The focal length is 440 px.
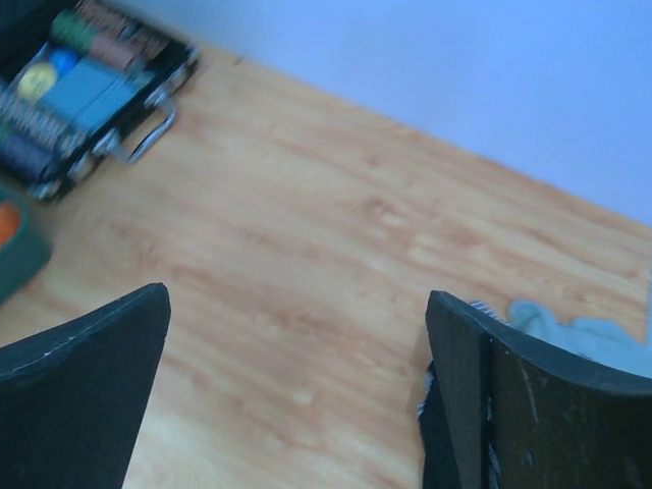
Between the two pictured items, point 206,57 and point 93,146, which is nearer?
point 93,146

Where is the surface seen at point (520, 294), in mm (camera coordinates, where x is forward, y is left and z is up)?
(551, -242, -63)

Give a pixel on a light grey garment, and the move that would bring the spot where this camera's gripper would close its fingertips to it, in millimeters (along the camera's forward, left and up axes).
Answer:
(590, 341), offset (378, -326, -99)

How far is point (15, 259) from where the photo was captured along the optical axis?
44.8 centimetres

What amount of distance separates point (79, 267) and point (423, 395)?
42.1 centimetres

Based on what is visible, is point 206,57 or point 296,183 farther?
point 206,57

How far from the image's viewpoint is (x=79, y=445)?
0.092m

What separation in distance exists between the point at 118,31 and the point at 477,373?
0.688m

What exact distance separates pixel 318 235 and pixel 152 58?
34.4 cm

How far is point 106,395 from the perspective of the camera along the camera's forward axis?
0.339 ft

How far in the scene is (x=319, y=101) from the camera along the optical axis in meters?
0.647

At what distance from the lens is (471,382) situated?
107mm

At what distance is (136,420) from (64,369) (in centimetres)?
4.3

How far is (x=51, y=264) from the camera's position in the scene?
1.641 ft

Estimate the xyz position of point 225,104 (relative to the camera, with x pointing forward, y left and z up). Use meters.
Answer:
(0.626, 0.145, 0.203)

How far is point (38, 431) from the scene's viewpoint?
0.078 meters

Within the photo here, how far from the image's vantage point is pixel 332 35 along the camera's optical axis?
1.842ft
